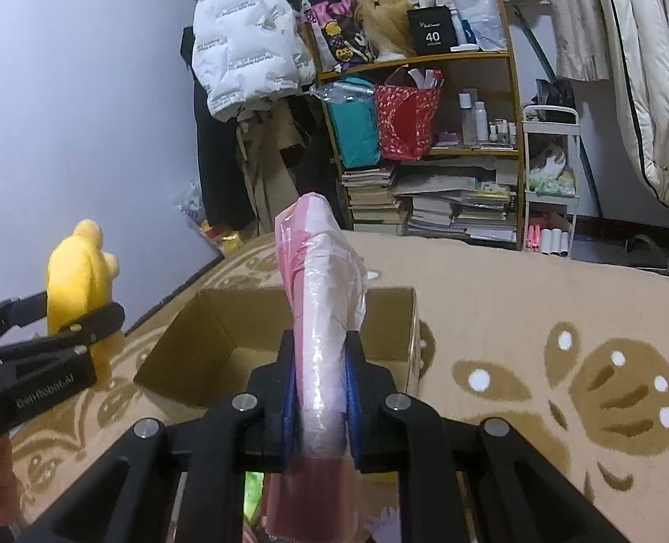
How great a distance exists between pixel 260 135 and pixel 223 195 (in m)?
0.269

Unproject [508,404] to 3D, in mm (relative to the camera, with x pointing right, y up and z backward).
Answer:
(176, -135, -272)

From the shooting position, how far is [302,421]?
3.66 inches

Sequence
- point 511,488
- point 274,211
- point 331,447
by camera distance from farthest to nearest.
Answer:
point 274,211 > point 331,447 > point 511,488

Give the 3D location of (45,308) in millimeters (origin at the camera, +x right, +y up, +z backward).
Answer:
(-209, -30, -164)

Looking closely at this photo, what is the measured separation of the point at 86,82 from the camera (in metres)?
0.779

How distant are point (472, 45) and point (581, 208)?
824 mm

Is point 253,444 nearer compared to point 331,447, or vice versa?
point 253,444

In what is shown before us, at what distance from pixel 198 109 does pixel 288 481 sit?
1.273 m

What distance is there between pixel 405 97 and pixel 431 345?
810 mm

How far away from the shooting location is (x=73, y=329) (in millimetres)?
130

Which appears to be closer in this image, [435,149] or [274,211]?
[435,149]

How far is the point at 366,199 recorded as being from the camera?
1.211m

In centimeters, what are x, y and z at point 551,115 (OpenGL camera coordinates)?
(67.3, 46.7, -73.8)

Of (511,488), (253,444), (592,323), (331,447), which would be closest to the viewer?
(511,488)

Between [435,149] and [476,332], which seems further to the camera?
[435,149]

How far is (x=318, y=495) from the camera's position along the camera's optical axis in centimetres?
8.5

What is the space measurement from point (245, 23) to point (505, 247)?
1186 millimetres

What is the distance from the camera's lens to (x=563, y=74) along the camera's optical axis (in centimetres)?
74.6

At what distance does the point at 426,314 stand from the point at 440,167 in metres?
0.885

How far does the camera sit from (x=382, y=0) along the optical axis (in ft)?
2.615

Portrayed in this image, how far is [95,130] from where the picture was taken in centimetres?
87.5

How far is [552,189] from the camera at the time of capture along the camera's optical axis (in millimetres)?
836
